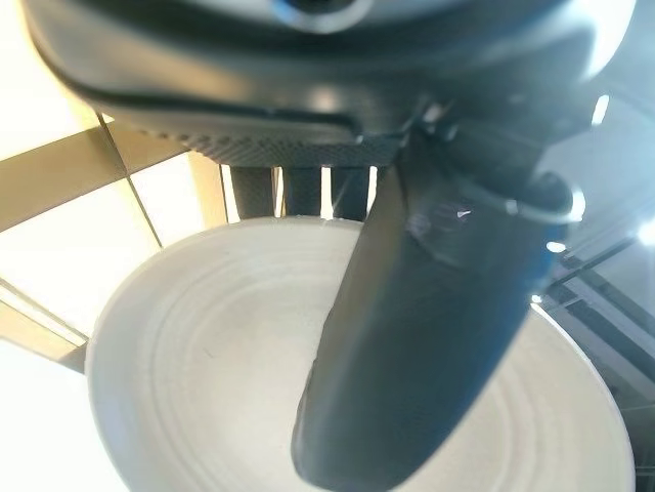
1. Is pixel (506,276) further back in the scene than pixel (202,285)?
No.
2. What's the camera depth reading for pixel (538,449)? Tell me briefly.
0.103 metres or so.
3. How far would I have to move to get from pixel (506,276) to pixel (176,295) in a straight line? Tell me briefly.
roughly 0.103 metres
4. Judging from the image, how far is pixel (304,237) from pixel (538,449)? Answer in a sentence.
I get 0.103 metres.
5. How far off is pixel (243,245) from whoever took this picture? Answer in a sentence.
It's about 0.097 metres away.
